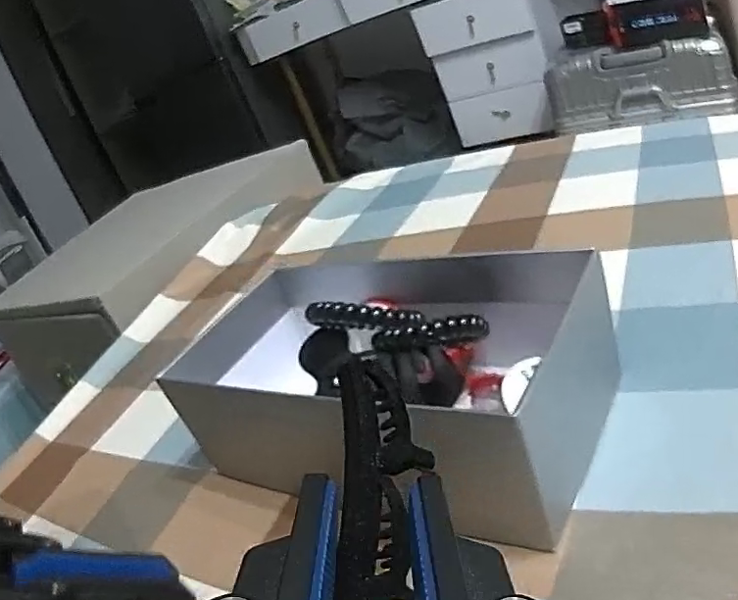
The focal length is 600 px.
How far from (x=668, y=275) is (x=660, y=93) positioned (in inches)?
46.36

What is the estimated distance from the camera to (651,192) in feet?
1.257

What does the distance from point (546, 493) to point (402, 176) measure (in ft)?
1.558

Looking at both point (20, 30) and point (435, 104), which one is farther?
point (20, 30)

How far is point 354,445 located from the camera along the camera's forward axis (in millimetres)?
131

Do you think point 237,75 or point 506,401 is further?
point 237,75

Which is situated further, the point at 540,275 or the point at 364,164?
the point at 364,164

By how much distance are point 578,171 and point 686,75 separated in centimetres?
100.5

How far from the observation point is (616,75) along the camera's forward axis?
127.1 cm

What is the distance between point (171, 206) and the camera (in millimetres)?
738

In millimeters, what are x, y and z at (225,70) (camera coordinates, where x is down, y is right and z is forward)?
(-806, -497, 1966)

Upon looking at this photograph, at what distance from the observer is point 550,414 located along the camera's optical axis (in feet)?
0.585

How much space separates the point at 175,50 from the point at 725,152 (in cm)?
203.6

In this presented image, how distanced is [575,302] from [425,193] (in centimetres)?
35.7

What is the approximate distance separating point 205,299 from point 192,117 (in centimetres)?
185.0

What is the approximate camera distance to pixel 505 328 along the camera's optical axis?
0.878 ft

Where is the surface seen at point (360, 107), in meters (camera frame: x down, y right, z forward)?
(-0.677, -0.031, 2.053)

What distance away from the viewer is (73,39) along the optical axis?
222.2cm

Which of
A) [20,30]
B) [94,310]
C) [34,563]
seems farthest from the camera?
[20,30]

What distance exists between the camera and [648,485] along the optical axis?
19.3 centimetres

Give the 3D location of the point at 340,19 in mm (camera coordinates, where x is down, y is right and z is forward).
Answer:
(-861, -88, 1712)

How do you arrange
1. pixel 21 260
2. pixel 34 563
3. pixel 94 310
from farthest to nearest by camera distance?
pixel 21 260 > pixel 94 310 > pixel 34 563

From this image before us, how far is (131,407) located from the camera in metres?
0.404
